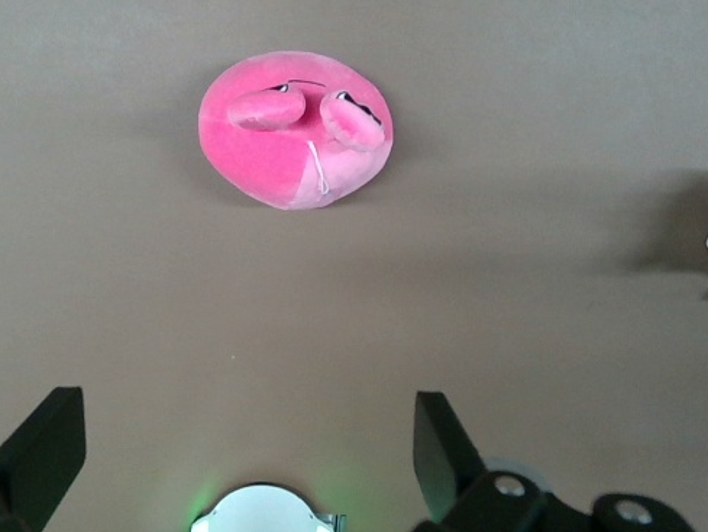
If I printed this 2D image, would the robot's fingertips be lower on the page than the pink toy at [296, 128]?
Yes.
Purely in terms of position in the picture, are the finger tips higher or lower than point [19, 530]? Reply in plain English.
The finger tips are higher in the picture.
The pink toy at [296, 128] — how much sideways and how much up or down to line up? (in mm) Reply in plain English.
Roughly 19 millimeters to the right and 107 millimeters up.
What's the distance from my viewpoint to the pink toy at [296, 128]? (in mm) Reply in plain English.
470 millimeters.
